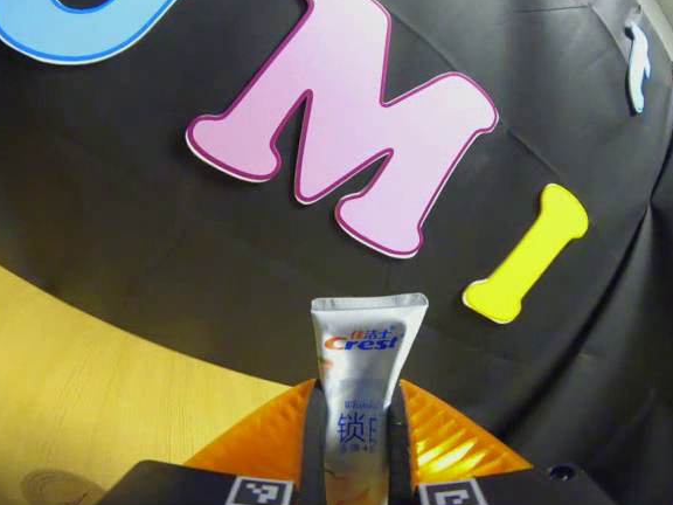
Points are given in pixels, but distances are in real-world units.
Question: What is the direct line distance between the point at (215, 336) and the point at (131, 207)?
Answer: 24.5 cm

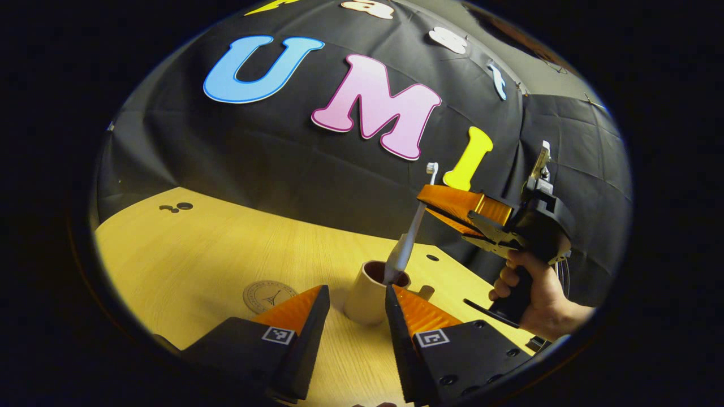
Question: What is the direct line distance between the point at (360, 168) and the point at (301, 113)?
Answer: 25.0 cm

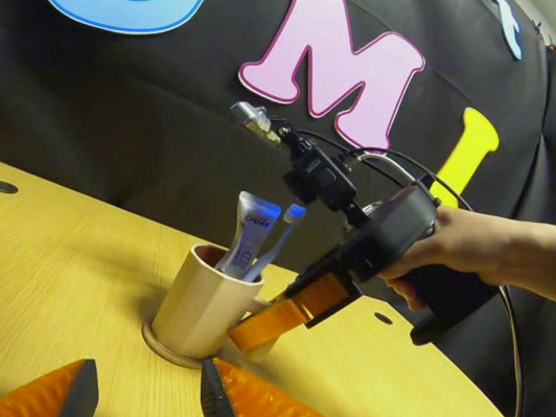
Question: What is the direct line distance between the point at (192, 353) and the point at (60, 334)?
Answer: 12.4 cm

